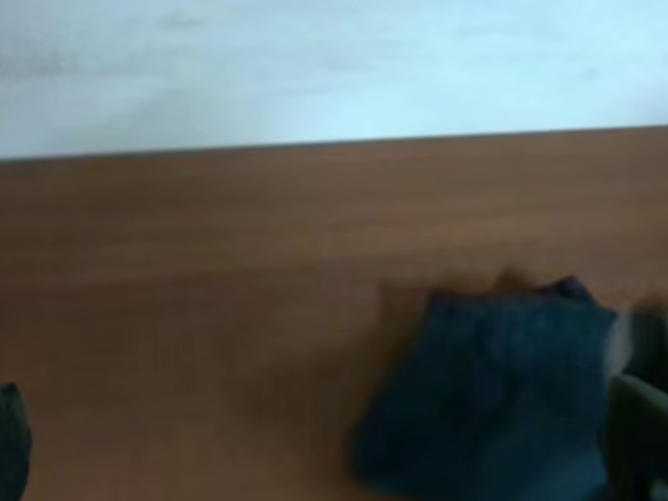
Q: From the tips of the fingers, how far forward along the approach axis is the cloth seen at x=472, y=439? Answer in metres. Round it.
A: 0.28
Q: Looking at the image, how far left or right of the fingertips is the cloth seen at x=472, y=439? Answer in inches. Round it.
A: 5 to the right
